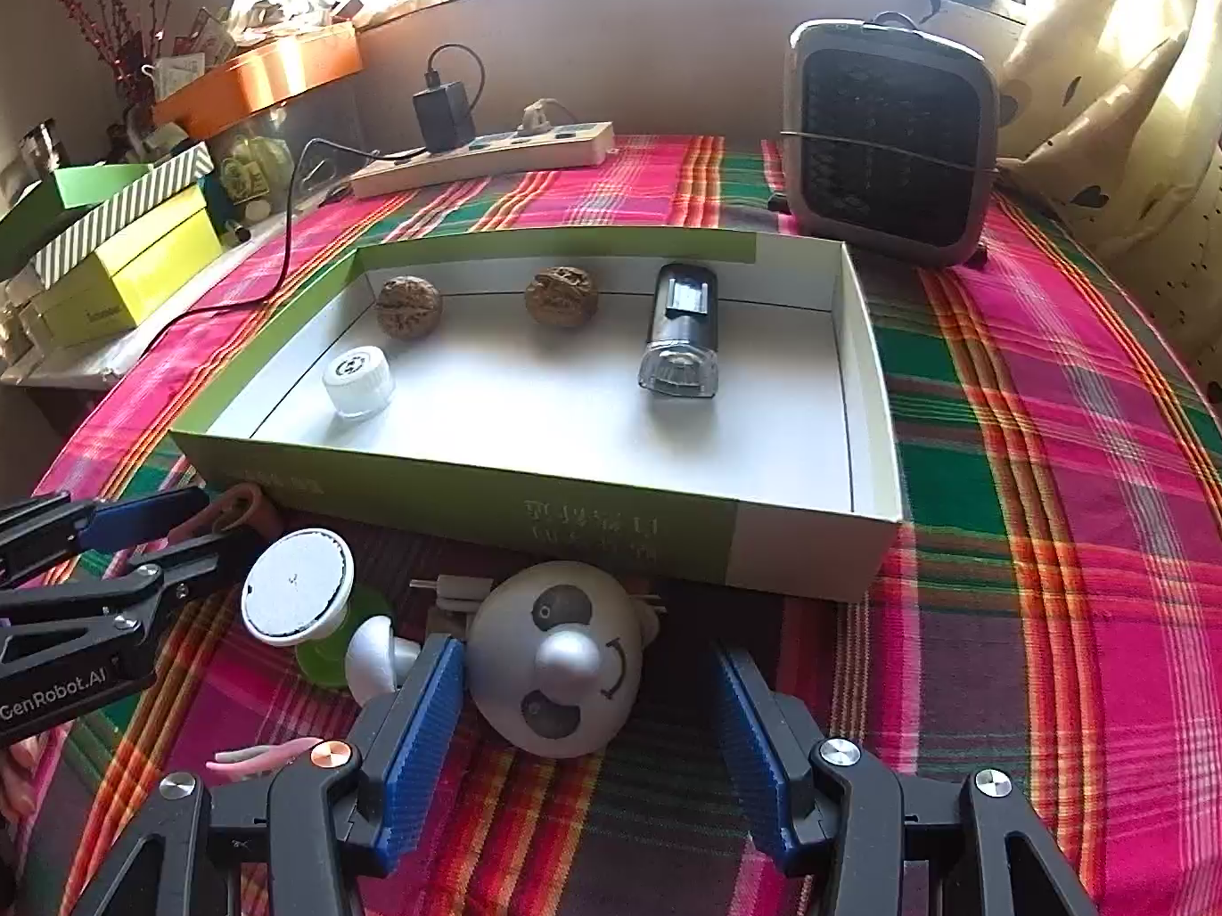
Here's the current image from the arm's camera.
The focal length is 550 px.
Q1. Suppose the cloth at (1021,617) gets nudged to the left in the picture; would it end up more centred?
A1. yes

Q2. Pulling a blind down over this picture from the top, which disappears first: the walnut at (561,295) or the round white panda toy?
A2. the walnut

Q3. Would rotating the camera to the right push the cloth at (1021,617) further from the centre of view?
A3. no

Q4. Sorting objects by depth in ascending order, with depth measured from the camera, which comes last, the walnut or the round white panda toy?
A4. the walnut

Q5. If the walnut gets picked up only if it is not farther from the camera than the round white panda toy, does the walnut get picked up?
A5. no

